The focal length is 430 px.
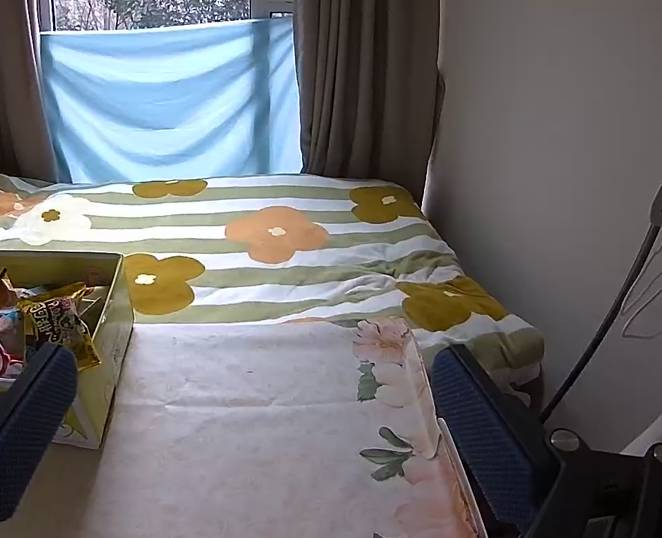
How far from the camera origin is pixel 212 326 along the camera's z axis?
2.052 feet

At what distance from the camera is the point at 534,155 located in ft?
3.172

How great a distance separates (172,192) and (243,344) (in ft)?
3.053

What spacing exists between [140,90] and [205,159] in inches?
16.15

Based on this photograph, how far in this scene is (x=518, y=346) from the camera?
780 millimetres

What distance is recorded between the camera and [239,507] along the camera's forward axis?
394 mm

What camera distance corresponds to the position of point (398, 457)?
467 millimetres

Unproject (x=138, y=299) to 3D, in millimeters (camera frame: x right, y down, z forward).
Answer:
(-443, 76, 918)

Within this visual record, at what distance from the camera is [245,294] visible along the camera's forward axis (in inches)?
39.11

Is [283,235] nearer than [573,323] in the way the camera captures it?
No

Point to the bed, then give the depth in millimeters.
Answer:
(250,234), 1198 millimeters

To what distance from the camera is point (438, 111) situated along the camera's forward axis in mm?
1483

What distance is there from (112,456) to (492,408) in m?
0.470

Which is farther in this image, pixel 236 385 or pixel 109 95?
pixel 109 95

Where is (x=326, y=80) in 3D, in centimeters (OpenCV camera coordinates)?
(0.2, -67.7, 143.2)

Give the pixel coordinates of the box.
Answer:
(8, 378)

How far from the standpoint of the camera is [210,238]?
1.167 m

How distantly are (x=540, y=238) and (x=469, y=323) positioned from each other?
0.329 metres

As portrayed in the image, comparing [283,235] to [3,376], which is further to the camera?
[283,235]
